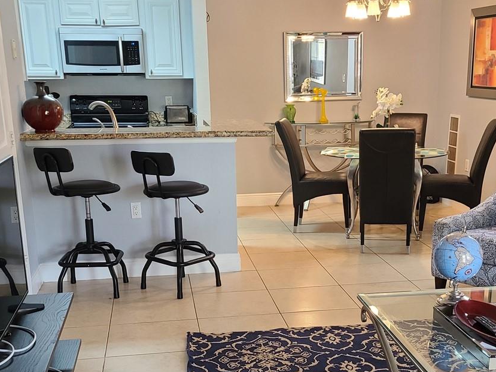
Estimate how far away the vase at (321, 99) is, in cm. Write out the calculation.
Edges: (320, 87), (321, 123)
Real size ≈ 38.0 cm
Size in pixels = sqrt((321 - 320)^2 + (123 - 87)^2) = 36 px
Focal length ≈ 720 px
Distance = focal length * real size / size in pixels = 720 * 38.0 / 36 = 760.0 cm
